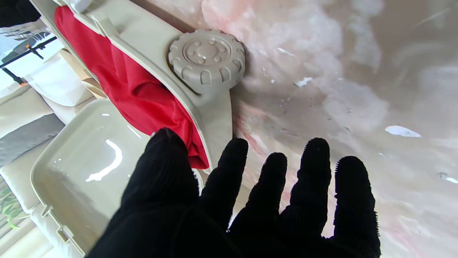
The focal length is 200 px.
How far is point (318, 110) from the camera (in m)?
0.15
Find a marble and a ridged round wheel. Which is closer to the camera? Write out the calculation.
Marble: pixel (349, 82), depth ~ 12.3 cm
Ridged round wheel: pixel (207, 52), depth ~ 14.5 cm
Depths: 12.3 < 14.5
Answer: marble
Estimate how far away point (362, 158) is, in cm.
16.0
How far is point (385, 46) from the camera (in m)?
0.10
